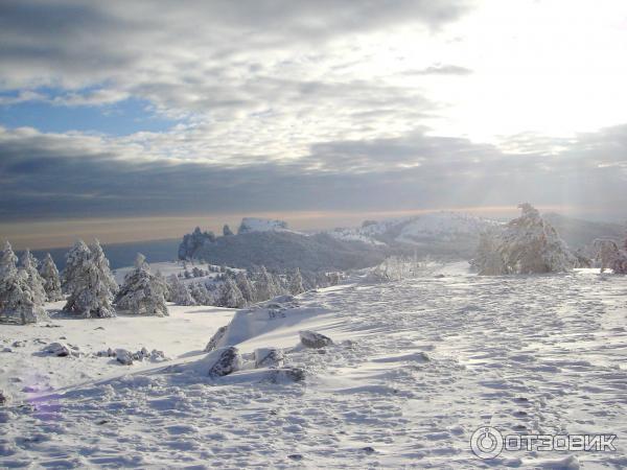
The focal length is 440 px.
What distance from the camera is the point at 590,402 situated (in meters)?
6.70

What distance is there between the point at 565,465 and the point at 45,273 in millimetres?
53409

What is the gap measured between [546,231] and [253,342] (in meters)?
23.2

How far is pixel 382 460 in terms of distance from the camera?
5547 millimetres

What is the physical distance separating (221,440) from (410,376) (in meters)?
3.95

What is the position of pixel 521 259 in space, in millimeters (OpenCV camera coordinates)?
(14273, 1681, 30141)

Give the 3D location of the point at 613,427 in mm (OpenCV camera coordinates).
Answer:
(3983, 2556, 5836)

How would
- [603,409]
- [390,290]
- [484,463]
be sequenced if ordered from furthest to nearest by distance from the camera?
[390,290]
[603,409]
[484,463]

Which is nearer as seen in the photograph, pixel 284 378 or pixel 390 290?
pixel 284 378

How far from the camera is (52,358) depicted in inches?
567

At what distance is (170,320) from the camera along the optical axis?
96.0 ft

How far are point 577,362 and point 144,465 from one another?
7902mm

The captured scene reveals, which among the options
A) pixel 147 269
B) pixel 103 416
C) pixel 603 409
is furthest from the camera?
pixel 147 269

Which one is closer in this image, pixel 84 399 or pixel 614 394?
pixel 614 394

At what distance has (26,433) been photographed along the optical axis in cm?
685

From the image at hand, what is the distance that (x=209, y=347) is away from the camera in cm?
1633

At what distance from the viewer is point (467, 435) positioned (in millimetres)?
6035

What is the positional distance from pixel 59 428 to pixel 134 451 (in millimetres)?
1795

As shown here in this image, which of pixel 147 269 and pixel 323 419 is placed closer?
pixel 323 419

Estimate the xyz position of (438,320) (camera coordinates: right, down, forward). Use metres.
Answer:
(4.21, 2.87, 14.84)

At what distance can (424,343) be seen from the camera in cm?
1161

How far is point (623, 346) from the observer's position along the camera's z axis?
9414 millimetres

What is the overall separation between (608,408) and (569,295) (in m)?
12.4
